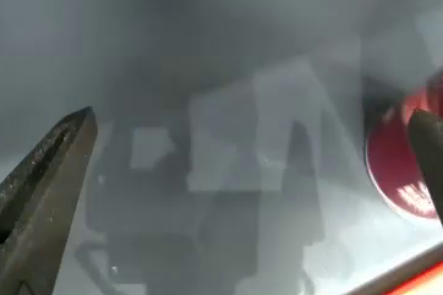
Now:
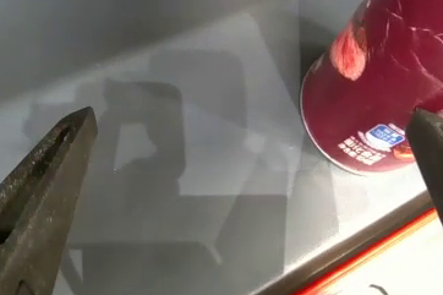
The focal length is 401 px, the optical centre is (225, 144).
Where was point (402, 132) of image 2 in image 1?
out of view
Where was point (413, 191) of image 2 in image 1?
out of view
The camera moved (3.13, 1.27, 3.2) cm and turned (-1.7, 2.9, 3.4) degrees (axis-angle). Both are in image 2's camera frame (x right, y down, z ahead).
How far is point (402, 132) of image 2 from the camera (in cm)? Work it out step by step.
Same point in image 1: out of view, so can't triangulate
Estimated depth: about 13.8 cm
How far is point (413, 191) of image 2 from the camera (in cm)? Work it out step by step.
Same point in image 1: out of view, so can't triangulate
Estimated depth: about 18.3 cm
